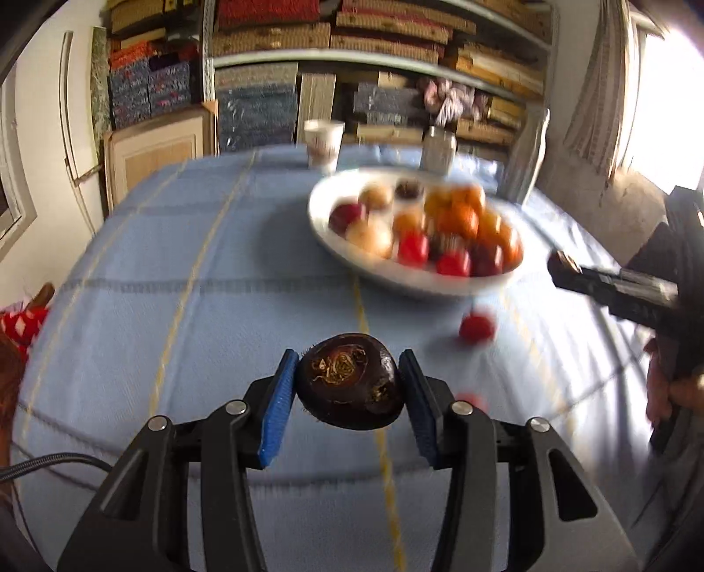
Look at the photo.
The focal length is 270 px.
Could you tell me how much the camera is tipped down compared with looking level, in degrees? 44
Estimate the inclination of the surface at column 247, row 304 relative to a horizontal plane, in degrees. 0
